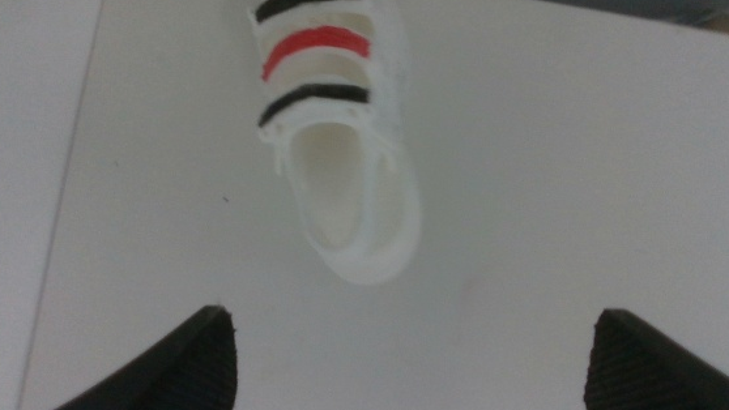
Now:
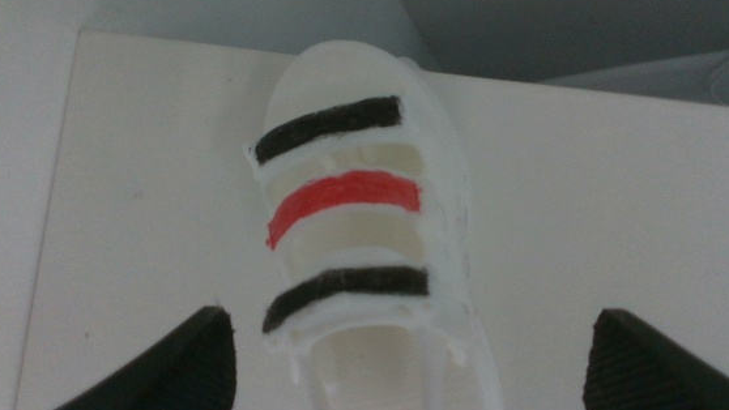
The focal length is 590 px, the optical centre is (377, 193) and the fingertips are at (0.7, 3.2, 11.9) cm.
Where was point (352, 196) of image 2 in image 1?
[322, 42]
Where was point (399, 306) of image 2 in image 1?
[349, 108]
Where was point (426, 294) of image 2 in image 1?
[367, 102]
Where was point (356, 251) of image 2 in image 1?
[323, 75]
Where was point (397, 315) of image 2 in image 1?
[348, 114]
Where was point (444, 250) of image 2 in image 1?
[385, 88]
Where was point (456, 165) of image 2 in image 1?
[399, 40]
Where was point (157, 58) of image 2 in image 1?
out of view
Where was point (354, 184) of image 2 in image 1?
[324, 34]
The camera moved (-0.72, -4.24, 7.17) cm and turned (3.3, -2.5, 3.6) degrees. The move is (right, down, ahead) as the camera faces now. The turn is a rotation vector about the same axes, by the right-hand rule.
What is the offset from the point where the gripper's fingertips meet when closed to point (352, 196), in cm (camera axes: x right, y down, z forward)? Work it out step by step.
Match in image 1: (322, 42)
Lens distortion: small
With the camera's turn undone = (322, 42) rotated by (-3.3, 2.5, -3.6) degrees = (340, 81)
Parallax in y = 81 - 196 = -115 px
Pixels from centre = 81 - 193 = -112 px
Depth = (focal length * move down - pixels from centre * move ahead) / parallax = (590 * (-4.24) - (-112) * 7.17) / (-115) = (-2501.6 - (-803.04)) / (-115) = -1698.56 / (-115) = 14.8 cm
Right of the camera = (x - centre x) * depth / focal length = (352 - 377) * 14.8 / 590 = -0.6 cm
Down from the camera = (y - centre y) * depth / focal length = (196 - 193) * 14.8 / 590 = 0.1 cm
From the fingertips = (right, down, depth) - fingertips = (-0.6, 0.1, 14.8) - (0.7, 3.2, 11.9) = (-1.3, -3.1, 2.9) cm
Is that point where the fingertips would close? no
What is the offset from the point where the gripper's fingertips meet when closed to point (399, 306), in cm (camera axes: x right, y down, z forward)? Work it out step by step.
Match in image 1: (349, 108)
Lens distortion: small
With the camera's turn undone = (349, 108) rotated by (-3.3, 2.5, -3.6) degrees = (371, 144)
Parallax in y = 144 - 306 = -162 px
Pixels from centre = 144 - 193 = -49 px
Depth = (focal length * move down - pixels from centre * move ahead) / parallax = (590 * (-4.24) - (-49) * 7.17) / (-162) = (-2501.6 - (-351.33)) / (-162) = -2150.27 / (-162) = 13.3 cm
Right of the camera = (x - centre x) * depth / focal length = (399 - 377) * 13.3 / 590 = 0.5 cm
Down from the camera = (y - centre y) * depth / focal length = (306 - 193) * 13.3 / 590 = 2.5 cm
From the fingertips = (right, down, depth) - fingertips = (0.5, 2.5, 13.3) - (0.7, 3.2, 11.9) = (-0.2, -0.7, 1.4) cm
Is that point where the fingertips would close? no
